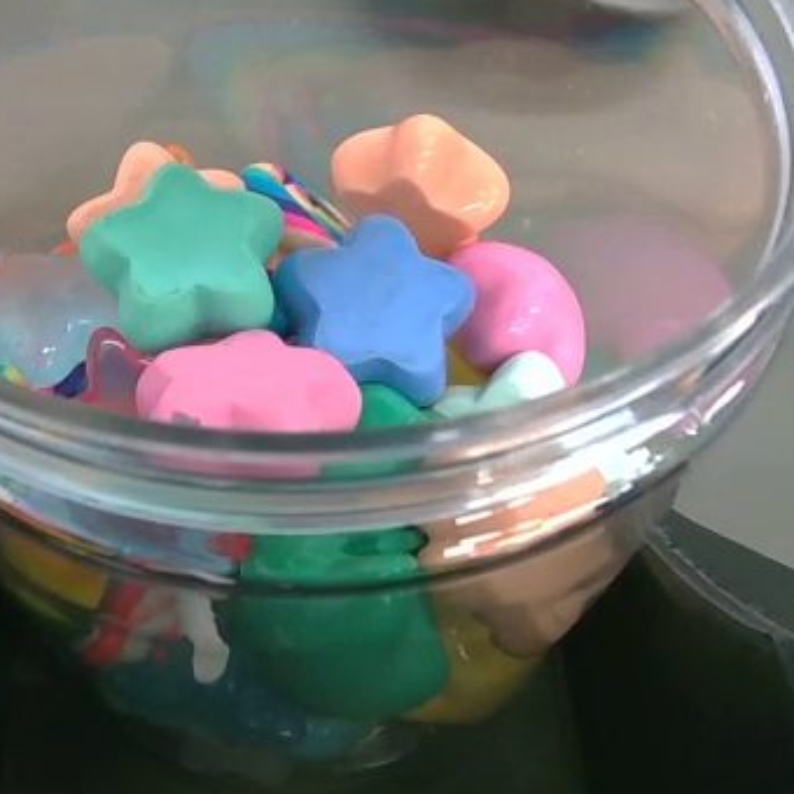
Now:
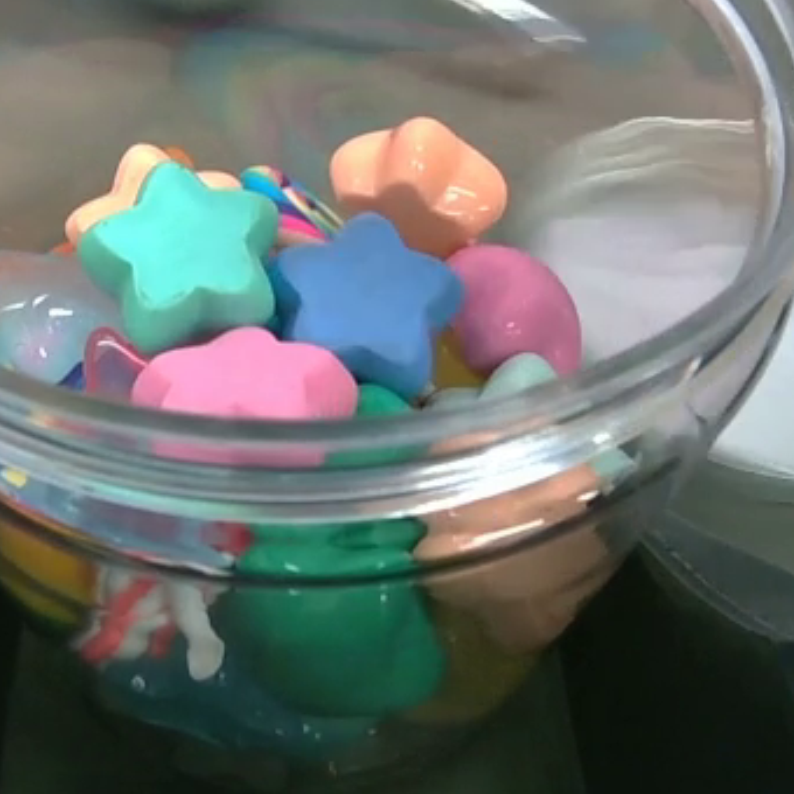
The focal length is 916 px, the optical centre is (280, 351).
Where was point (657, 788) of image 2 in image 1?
on the gripper
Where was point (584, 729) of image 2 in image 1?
on the gripper
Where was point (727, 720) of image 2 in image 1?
on the gripper
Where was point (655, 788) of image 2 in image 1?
on the gripper
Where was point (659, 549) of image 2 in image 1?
on the gripper
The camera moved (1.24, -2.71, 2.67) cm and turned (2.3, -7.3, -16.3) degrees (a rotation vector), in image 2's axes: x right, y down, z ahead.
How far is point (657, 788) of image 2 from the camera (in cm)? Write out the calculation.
In image 1: it moves with the camera, so can't triangulate
Depth by eye: about 9.7 cm
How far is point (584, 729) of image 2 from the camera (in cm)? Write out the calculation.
In image 1: it moves with the camera, so can't triangulate
Depth by eye: about 11.8 cm
